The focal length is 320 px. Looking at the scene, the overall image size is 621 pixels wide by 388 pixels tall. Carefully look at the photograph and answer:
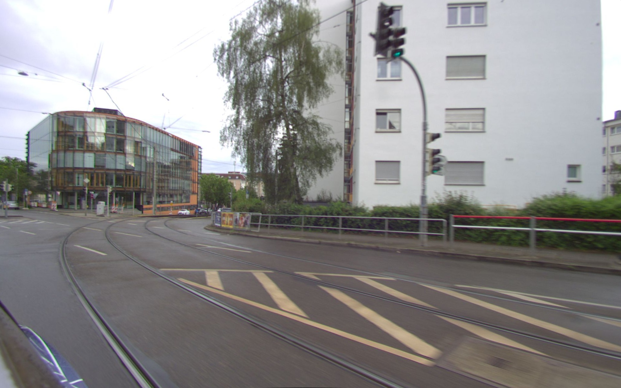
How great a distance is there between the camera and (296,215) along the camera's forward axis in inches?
686

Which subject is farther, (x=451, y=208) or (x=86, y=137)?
(x=86, y=137)

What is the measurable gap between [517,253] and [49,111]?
19893 mm

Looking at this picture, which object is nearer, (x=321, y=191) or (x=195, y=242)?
(x=195, y=242)

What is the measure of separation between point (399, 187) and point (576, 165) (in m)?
9.14

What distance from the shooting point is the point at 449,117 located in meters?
17.3

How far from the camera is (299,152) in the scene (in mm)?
20183

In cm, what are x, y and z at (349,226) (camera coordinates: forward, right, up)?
(1523, 208, -152)

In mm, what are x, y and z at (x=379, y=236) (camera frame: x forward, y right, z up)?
(12798, 2938, -1683)

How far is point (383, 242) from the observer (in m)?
11.1

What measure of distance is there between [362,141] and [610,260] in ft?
38.0

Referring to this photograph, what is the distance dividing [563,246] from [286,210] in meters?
12.0

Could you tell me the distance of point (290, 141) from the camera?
2117 cm

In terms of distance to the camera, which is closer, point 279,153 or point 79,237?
point 79,237

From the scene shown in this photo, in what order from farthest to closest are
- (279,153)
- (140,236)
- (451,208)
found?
1. (279,153)
2. (140,236)
3. (451,208)

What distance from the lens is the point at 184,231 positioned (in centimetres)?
1659

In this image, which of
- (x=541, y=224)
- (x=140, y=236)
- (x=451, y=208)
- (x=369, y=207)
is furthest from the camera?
(x=369, y=207)

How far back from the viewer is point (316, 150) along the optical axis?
20.7 metres

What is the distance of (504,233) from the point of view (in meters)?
10.7

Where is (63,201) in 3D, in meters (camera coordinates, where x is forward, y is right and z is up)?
(60.22, -45.13, -1.55)

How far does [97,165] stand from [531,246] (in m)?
65.1

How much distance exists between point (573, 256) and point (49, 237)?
56.2 feet

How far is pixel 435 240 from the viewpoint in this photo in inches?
448
